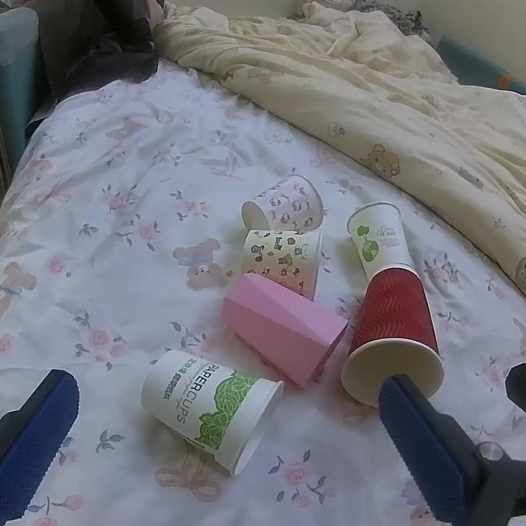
<question>Can I get the width of the pink box @ 288,329? Tell me briefly.</question>
<answer>5.6 centimetres</answer>
